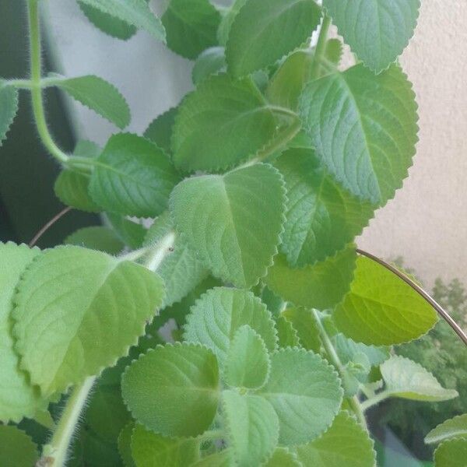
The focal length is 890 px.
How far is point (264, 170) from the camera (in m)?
0.40
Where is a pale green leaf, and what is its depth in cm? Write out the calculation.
Position in the image: (79, 314)
Endpoints: (22, 363), (142, 266)
Size in pixels = sqrt((142 - 22)^2 + (363 - 266)^2) = 154 px
Actual size: about 6.2 cm
Depth = focal length * actual size / size in pixels = 890 * 6.2 / 154 = 35.8 cm
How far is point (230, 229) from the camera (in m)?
0.38
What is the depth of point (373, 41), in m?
0.40
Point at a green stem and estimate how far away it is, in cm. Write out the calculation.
Position in the image: (338, 366)
Endpoints: (313, 310), (366, 426)
Size in pixels = sqrt((366 - 313)^2 + (426 - 310)^2) = 128 px
Actual size: about 6.9 cm
Depth = focal length * actual size / size in pixels = 890 * 6.9 / 128 = 48.0 cm
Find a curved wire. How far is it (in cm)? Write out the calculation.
Position in the image: (419, 293)
Endpoints: (357, 248), (466, 335)
Size in pixels = sqrt((466 - 357)^2 + (335 - 248)^2) = 139 px
Actual size: about 6.6 cm
Depth = focal length * actual size / size in pixels = 890 * 6.6 / 139 = 42.3 cm
